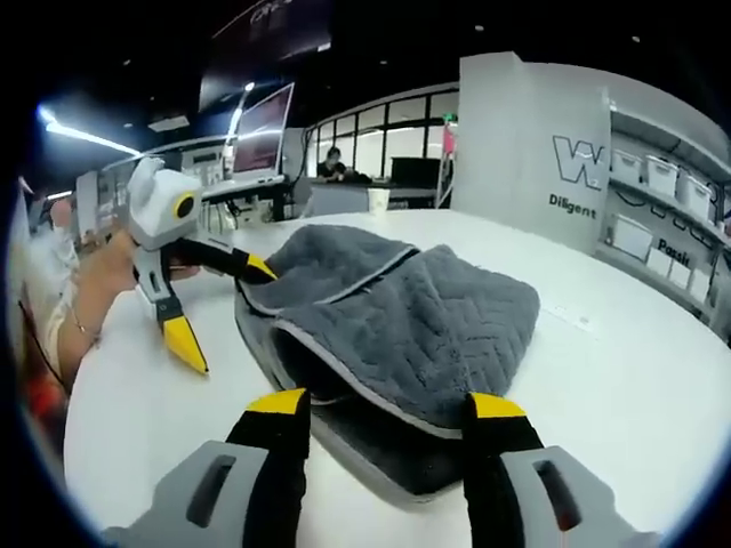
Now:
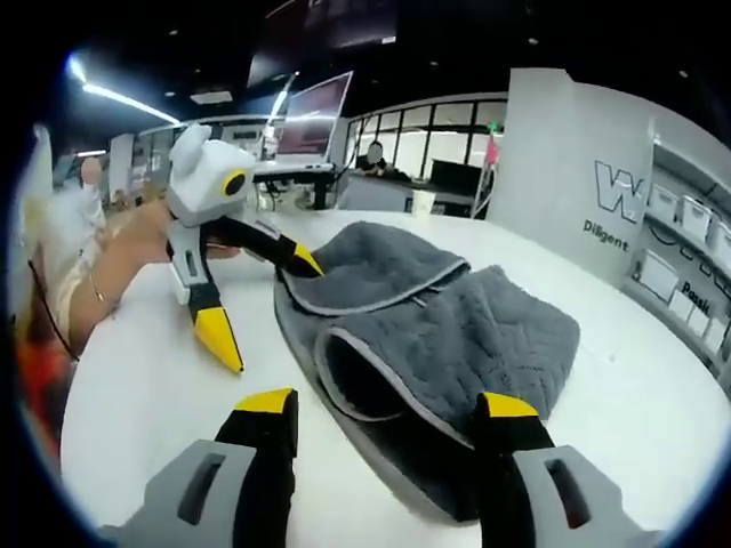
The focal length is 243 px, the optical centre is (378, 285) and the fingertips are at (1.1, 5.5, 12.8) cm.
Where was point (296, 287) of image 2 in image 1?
[252, 293]
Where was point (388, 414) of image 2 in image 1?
[335, 397]
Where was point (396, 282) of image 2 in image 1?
[345, 275]
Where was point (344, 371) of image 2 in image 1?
[292, 361]
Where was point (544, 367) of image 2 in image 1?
[499, 335]
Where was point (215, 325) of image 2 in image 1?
[180, 333]
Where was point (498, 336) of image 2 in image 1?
[444, 312]
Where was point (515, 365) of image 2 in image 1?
[466, 337]
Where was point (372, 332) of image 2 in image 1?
[318, 323]
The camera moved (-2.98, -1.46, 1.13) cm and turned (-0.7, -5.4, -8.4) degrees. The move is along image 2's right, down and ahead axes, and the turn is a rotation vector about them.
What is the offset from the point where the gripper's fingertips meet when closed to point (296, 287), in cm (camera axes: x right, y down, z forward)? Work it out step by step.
Match in image 1: (252, 293)
Lens distortion: too large to triangulate
Depth ~ 24.3 cm
Right of the camera ~ -8.6 cm
Down from the camera ~ 0.2 cm
From the fingertips = (right, down, depth) - fingertips = (-8.6, 0.2, 24.3) - (1.1, 5.5, 12.8) = (-9.7, -5.3, 11.5) cm
If I closed now, would that point be between the fingertips? no
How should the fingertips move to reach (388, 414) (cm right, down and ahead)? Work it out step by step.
Match in image 1: (335, 397)
Lens distortion: too large to triangulate
Depth ~ 13.9 cm
Right of the camera ~ 0.7 cm
Down from the camera ~ 8.3 cm
From the fingertips = (right, down, depth) - fingertips = (0.7, 8.3, 13.9) - (1.1, 5.5, 12.8) = (-0.4, 2.8, 1.1) cm
If I closed now, would that point be between the fingertips? no
